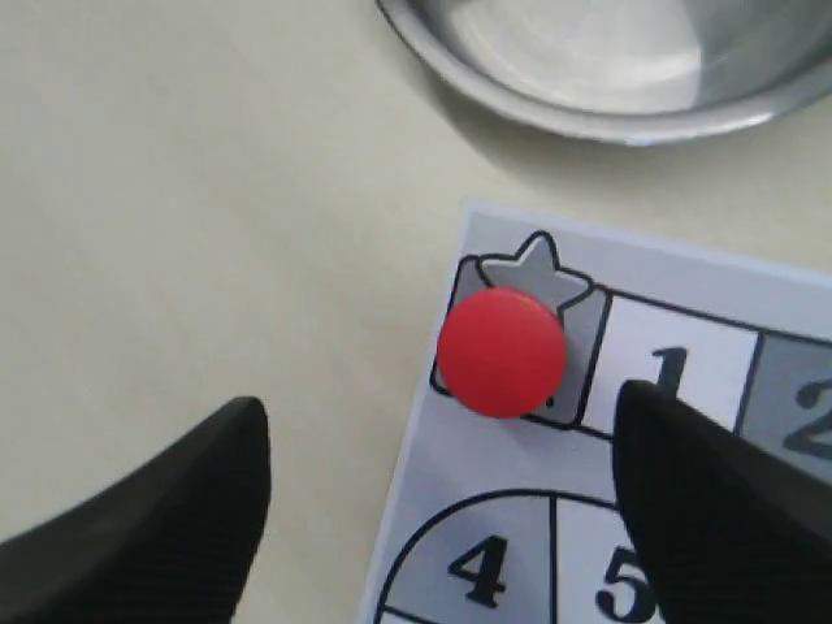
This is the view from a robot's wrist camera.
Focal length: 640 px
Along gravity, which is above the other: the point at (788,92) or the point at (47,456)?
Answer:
The point at (788,92) is higher.
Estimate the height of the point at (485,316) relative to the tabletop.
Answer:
Its height is 5.6 centimeters.
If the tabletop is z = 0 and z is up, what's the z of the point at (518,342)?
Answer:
It's 5.7 centimeters up.
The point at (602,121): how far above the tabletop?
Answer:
It's 3.6 centimeters up.
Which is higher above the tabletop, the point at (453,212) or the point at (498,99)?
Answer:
It's the point at (498,99).
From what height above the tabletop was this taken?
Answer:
It's 22.4 centimeters up.
